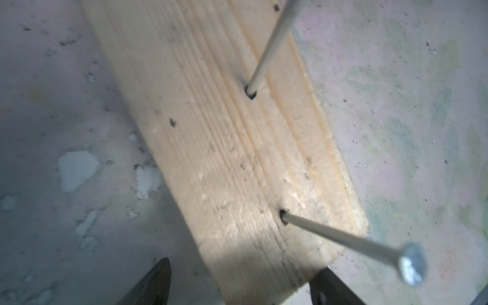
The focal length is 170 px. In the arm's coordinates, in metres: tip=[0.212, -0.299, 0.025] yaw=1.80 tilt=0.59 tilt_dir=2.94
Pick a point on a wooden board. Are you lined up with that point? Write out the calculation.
Wooden board: pixel (224, 132)
Going straight down, the gripper lands at: (238, 260)
Gap right in the image ~ -0.012 m
Gap up in the image ~ 0.062 m
Image right, in the arm's axes = (cos(yaw), sin(yaw)) = (cos(1.80), sin(1.80)) = (-0.227, 0.974)
Image up, in the arm's axes = (-sin(yaw), cos(yaw)) = (-0.974, -0.227)
Move = gap right * image right + gap up * image up = -0.012 * (-0.227, 0.974) + 0.062 * (-0.974, -0.227) = (-0.058, -0.026) m
Target = tip + move = (0.212, -0.299) + (-0.058, -0.026) = (0.154, -0.325) m
Length of the move = sqrt((-0.058)**2 + (-0.026)**2) = 0.064 m
Lined up (within 0.02 m)? 0.064 >= 0.02, so no
